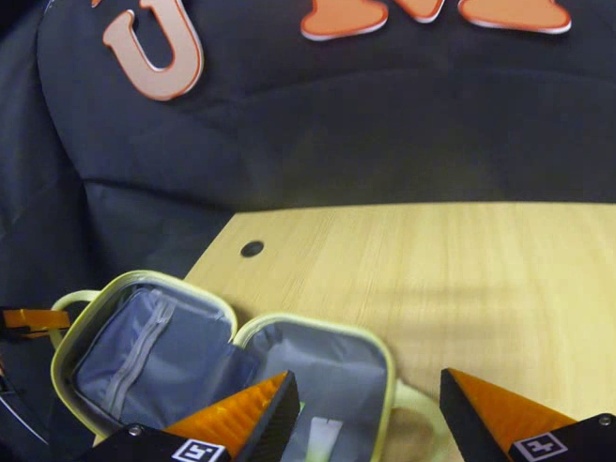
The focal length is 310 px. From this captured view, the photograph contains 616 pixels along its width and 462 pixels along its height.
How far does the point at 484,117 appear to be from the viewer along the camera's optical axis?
0.378m

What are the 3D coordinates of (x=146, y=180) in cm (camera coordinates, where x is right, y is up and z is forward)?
(-40.6, 14.5, 66.9)

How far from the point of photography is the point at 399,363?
33.1 cm

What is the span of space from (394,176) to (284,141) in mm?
216

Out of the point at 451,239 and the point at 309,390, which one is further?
the point at 451,239

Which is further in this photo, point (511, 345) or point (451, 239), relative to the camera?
point (451, 239)

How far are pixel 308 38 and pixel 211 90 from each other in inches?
8.18

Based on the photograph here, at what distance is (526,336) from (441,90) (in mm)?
410

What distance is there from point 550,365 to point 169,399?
50.4cm

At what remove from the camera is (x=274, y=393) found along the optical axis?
122mm

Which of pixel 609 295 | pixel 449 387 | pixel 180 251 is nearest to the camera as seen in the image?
pixel 449 387

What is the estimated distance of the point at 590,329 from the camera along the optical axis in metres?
0.247

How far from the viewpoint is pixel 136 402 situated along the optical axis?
0.321 meters

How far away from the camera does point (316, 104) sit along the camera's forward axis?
0.455 m

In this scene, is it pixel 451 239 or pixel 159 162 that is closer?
pixel 451 239

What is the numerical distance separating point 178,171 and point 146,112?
185mm

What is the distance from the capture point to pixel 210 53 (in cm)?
40.8

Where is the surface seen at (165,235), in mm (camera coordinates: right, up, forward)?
(-404, -7, 786)

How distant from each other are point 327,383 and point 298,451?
0.105m

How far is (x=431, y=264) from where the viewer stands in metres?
0.446

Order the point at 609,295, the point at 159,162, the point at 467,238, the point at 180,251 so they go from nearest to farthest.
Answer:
the point at 609,295 → the point at 467,238 → the point at 159,162 → the point at 180,251

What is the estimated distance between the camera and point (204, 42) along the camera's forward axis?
389mm

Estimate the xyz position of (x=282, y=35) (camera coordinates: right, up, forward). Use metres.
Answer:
(-0.055, 0.331, 0.361)
